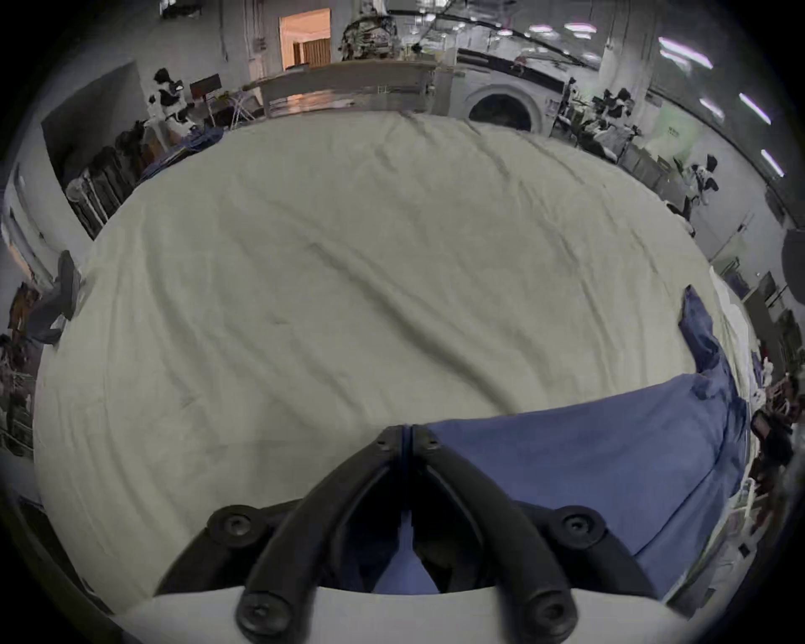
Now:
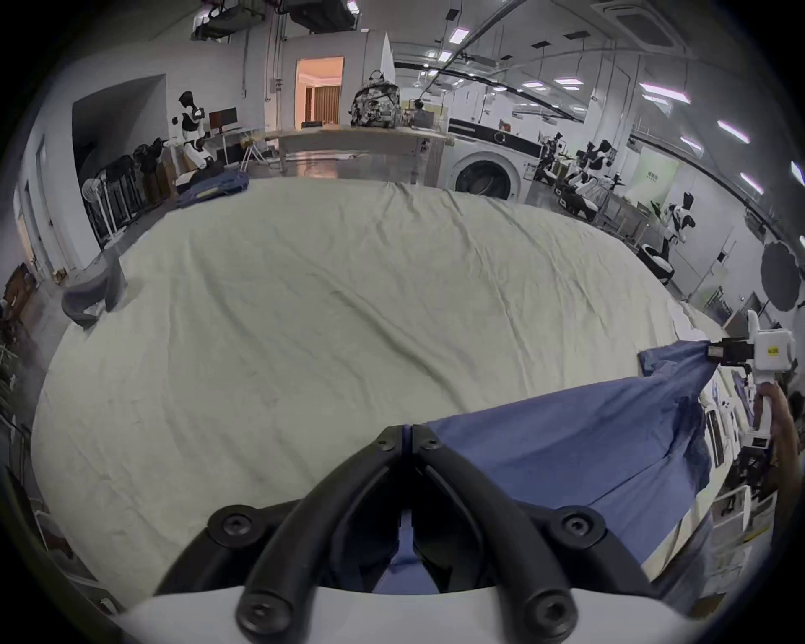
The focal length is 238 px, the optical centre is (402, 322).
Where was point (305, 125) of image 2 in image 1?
[289, 68]
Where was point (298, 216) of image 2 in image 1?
[272, 154]
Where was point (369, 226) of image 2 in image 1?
[367, 153]
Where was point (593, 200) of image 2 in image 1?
[611, 149]
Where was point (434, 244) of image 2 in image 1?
[460, 171]
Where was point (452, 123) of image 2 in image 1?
[460, 54]
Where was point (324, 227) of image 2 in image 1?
[305, 160]
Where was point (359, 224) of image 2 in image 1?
[354, 152]
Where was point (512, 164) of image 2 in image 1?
[533, 100]
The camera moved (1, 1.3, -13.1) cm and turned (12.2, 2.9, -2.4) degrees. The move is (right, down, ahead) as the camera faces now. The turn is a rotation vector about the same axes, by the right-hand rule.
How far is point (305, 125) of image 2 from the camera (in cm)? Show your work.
Match in image 1: (289, 68)
Lens distortion: too large to triangulate
Estimated depth ≈ 99.0 cm
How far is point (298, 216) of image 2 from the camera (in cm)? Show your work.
Match in image 1: (272, 154)
Lens distortion: too large to triangulate
Estimated depth ≈ 47.9 cm
